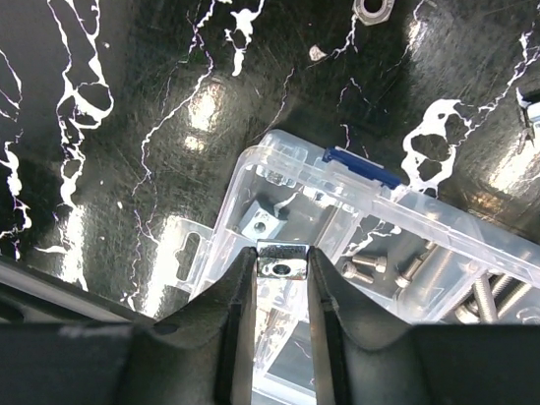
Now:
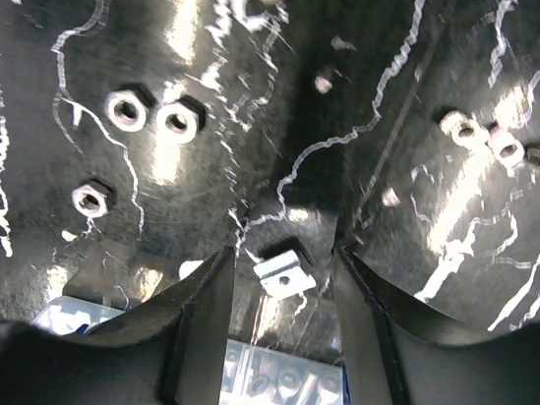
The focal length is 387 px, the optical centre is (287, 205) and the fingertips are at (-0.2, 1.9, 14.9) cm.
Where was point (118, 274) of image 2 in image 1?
[352, 109]
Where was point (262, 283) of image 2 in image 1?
[531, 127]
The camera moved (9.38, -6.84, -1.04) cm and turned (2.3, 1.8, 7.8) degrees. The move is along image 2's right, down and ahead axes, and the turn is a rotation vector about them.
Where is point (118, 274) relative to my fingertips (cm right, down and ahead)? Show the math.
Same point in image 1: (352, 109)
Lens distortion: small
With the camera's turn undone = (352, 109) rotated by (-2.3, -1.8, -7.8) degrees = (327, 119)
Parallax in x = 327 - 118 = 209 px
Pixels from centre = 327 - 287 = 40 px
Depth = (focal length * move right - pixels from centre * move ahead) / parallax = (387 * 9.38 - 40 * (-1.04)) / 209 = (3630.06 - (-41.6)) / 209 = 3671.66 / 209 = 17.6 cm
Right of the camera = (x - centre x) * depth / focal length = (118 - 287) * 17.6 / 387 = -7.7 cm
Down from the camera = (y - centre y) * depth / focal length = (274 - 205) * 17.6 / 387 = 3.1 cm
From the fingertips = (right, down, depth) - fingertips = (-7.7, 3.1, 17.6) - (-0.2, 1.9, 14.9) = (-7.5, 1.2, 2.7) cm
Between the fingers? no
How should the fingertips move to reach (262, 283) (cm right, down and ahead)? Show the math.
Same point in image 1: (531, 127)
Lens distortion: small
With the camera's turn undone = (531, 127) rotated by (-2.3, -1.8, -7.8) degrees = (501, 114)
Parallax in x = 501 - 262 = 239 px
Pixels from centre = 501 - 287 = 214 px
Depth = (focal length * move right - pixels from centre * move ahead) / parallax = (387 * 9.38 - 214 * (-1.04)) / 239 = (3630.06 - (-222.56)) / 239 = 3852.62 / 239 = 16.1 cm
Right of the camera = (x - centre x) * depth / focal length = (262 - 287) * 16.1 / 387 = -1.0 cm
Down from the camera = (y - centre y) * depth / focal length = (283 - 205) * 16.1 / 387 = 3.2 cm
From the fingertips = (right, down, depth) - fingertips = (-1.0, 3.2, 16.1) - (-0.2, 1.9, 14.9) = (-0.8, 1.3, 1.2) cm
Between the fingers? maybe
